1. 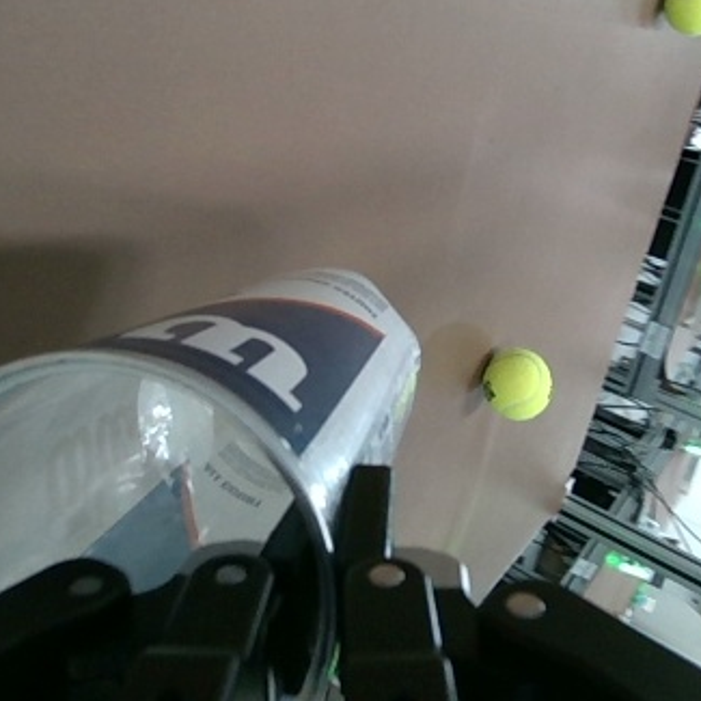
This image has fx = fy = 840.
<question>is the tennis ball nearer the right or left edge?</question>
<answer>right</answer>
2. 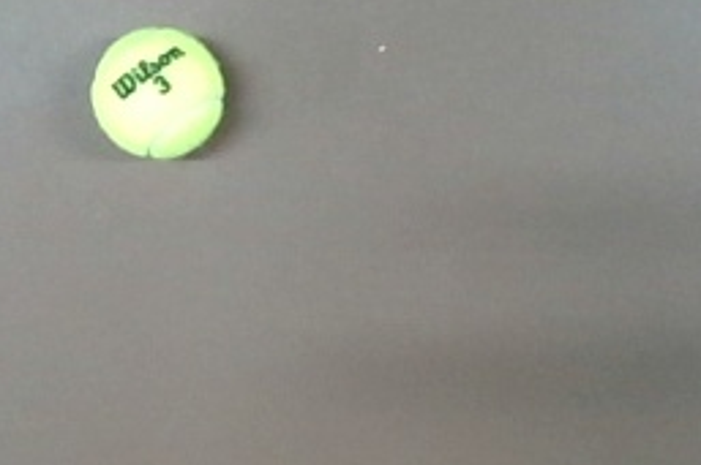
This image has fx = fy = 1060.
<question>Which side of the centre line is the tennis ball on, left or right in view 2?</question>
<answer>left</answer>
